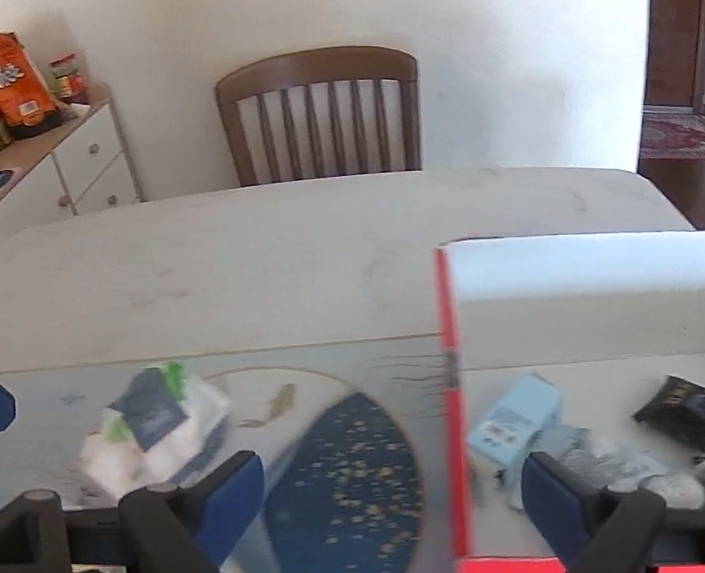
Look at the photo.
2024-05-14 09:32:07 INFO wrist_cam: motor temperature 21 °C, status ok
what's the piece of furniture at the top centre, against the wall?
It's a brown wooden chair with a slatted back.
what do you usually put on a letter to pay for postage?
A stamp
What's the z-distance of the black packet located at (692, 411) from the camera, in meters?
Close to 0.298 m.
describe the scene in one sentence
A gripper's two jaws reach over a pale table holding a crumpled plastic-looking bundle and an open red-edged box with a few items in it, with furniture against a white wall behind.
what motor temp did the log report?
The log reported a motor temperature of 21 °C.
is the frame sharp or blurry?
Somewhat blurry, especially up close
What's the z-distance of the light blue carton located at (514, 426) from the camera, in meters?
Maybe 0.317 m.
